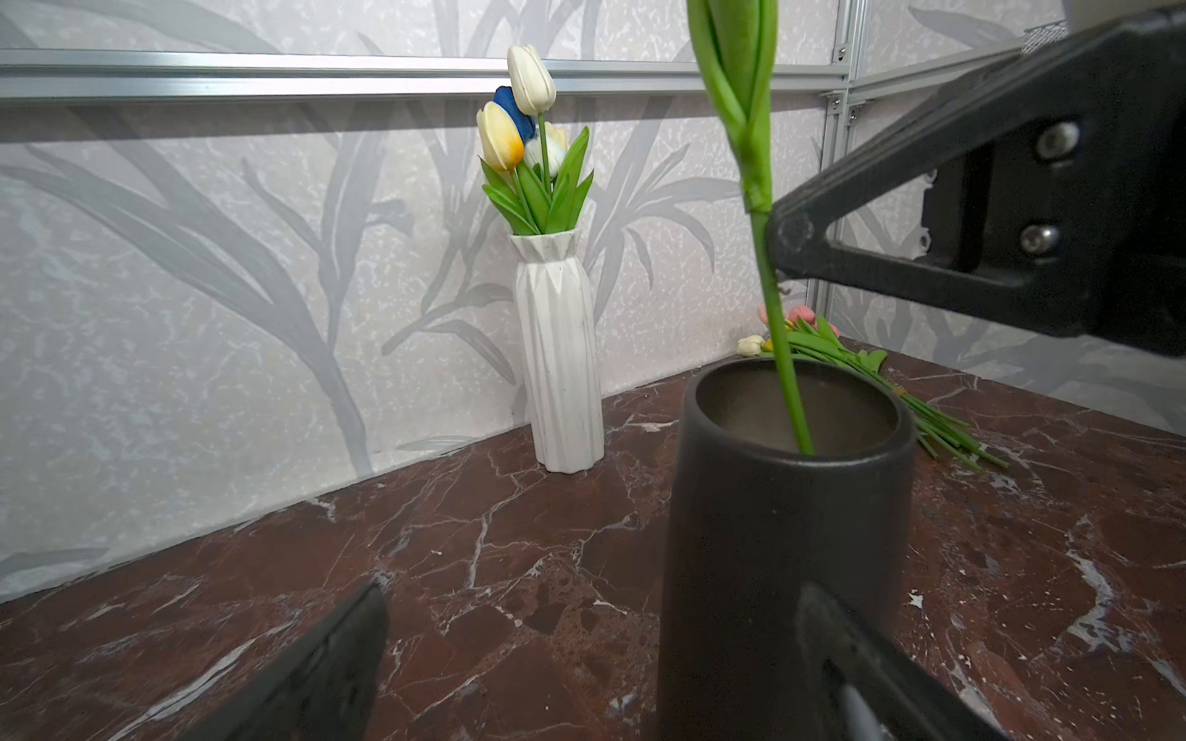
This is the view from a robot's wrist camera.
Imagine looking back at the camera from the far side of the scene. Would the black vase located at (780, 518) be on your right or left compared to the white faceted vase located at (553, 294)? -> Left
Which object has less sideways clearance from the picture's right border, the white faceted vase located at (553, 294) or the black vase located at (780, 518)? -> The black vase
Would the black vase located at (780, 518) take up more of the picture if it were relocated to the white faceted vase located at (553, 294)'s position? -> No
